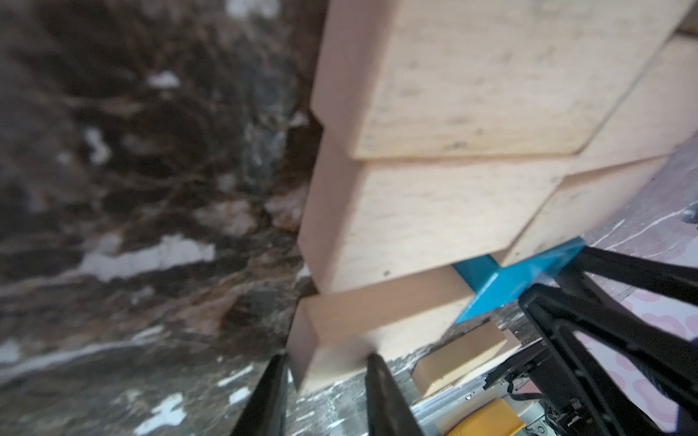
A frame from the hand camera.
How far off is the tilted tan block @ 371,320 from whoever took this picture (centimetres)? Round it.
8
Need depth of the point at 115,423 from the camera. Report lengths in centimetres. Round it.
8
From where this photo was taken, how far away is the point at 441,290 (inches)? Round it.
4
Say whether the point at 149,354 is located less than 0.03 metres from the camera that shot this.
no
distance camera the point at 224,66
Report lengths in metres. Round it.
0.04
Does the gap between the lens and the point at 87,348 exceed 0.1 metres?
no
